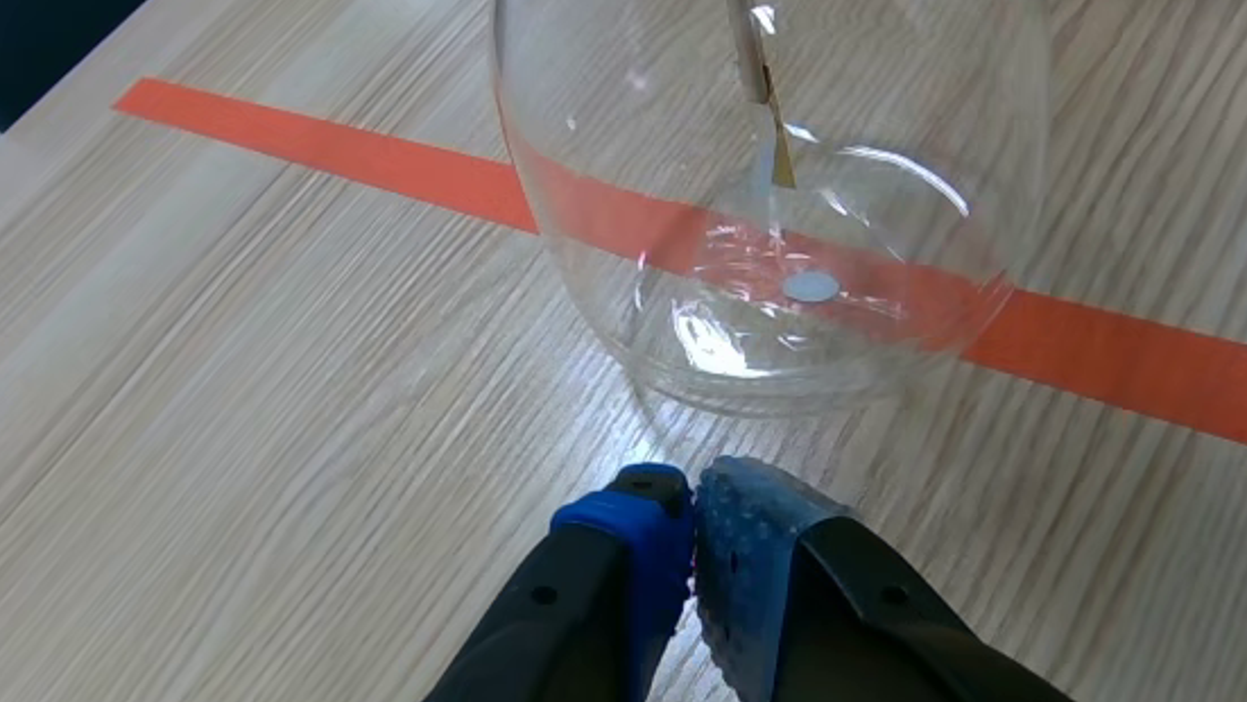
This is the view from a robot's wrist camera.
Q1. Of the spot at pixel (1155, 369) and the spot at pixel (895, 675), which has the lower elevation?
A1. The spot at pixel (1155, 369).

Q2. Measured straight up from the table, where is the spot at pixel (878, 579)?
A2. ~6.2 cm.

